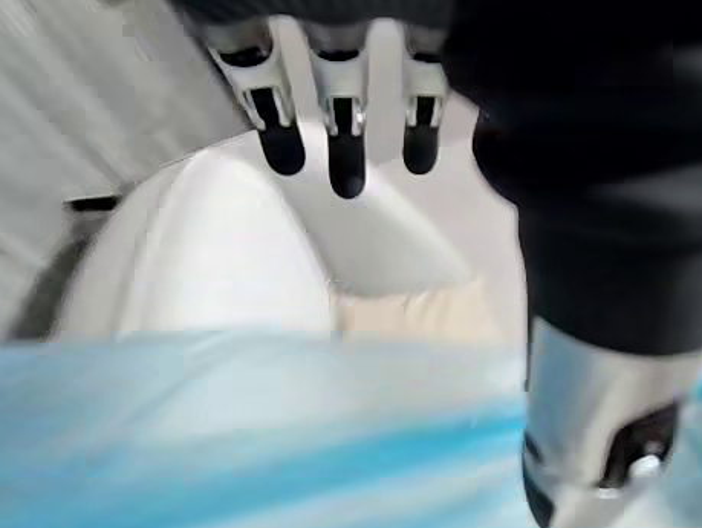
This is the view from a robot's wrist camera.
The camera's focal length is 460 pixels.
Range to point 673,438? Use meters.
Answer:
0.07 m.
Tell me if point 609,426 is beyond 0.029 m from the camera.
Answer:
Yes.
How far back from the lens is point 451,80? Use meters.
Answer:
0.06 m.
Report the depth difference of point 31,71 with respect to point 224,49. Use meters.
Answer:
0.84 m.
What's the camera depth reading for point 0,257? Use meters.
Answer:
0.81 m.
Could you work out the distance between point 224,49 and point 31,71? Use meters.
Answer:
1.07 m.
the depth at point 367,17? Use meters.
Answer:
0.07 m.
